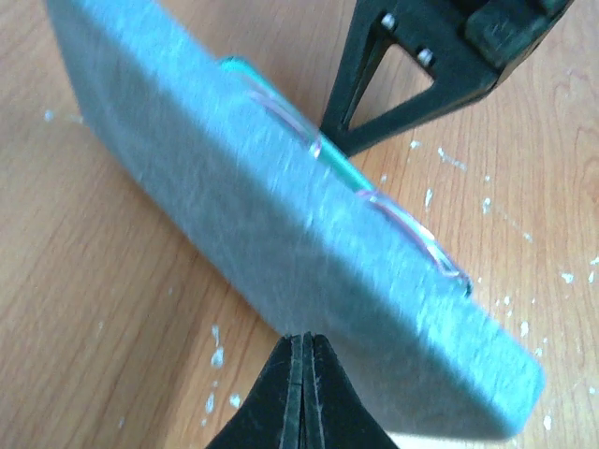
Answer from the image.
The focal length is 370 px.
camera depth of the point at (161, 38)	3.6 inches
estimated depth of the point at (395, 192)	7.7 inches
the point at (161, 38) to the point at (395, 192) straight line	5.5 inches
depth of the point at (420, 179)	8.0 inches
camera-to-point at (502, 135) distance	9.3 inches
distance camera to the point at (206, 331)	5.6 inches
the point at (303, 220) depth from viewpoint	3.2 inches
